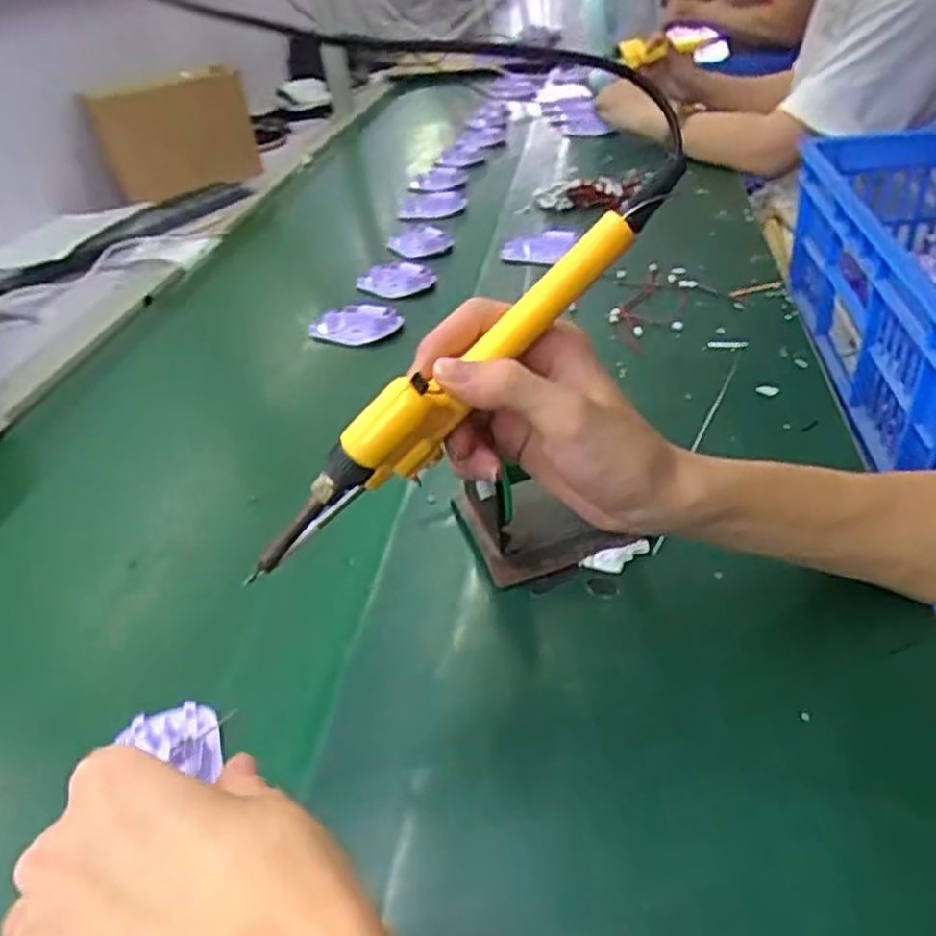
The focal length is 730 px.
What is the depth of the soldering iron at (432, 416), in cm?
30.1
